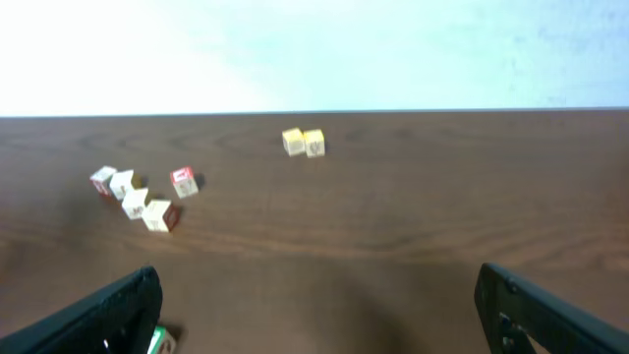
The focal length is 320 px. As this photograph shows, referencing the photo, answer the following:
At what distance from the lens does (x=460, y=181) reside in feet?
1.456

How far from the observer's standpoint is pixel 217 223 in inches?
16.84

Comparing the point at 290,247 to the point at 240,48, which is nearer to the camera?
the point at 290,247

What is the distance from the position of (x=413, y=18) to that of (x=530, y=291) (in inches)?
20.05

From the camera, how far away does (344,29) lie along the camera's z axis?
0.514 m

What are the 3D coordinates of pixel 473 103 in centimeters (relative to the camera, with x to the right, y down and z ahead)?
(29.1, -13.0, 57.1)

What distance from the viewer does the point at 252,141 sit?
1.861 feet

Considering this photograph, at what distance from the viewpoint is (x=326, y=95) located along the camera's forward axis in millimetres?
595

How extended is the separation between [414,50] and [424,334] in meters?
0.425

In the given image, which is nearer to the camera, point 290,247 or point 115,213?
point 290,247

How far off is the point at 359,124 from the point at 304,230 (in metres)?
0.254

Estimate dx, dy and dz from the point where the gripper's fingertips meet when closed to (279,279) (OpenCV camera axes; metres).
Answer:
(-0.036, 0.082, 0.263)

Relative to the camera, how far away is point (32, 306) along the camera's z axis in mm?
360

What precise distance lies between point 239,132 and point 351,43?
9.93 inches

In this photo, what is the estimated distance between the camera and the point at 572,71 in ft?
1.697

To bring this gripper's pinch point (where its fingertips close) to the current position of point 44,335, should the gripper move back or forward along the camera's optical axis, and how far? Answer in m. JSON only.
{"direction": "back", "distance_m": 0.037}

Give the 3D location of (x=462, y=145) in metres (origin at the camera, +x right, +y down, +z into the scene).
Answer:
(0.239, -0.049, 0.505)

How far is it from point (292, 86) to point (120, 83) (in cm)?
34.7

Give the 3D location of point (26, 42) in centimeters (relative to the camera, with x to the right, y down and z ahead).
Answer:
(-53.9, -25.1, 59.6)

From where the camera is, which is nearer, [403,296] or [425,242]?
[403,296]

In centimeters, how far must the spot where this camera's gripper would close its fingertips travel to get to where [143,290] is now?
4.6

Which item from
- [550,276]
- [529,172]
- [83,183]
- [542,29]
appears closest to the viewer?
[550,276]

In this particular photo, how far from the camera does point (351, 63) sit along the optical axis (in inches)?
21.62

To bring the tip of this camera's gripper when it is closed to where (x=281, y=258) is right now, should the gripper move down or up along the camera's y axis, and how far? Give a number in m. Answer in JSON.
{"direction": "down", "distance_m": 0.063}

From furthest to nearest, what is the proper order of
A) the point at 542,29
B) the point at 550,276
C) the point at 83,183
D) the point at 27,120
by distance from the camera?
the point at 27,120 → the point at 83,183 → the point at 542,29 → the point at 550,276

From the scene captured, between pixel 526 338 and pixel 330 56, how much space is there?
52.7 cm

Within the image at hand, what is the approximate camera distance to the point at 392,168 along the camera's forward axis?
47.9 cm
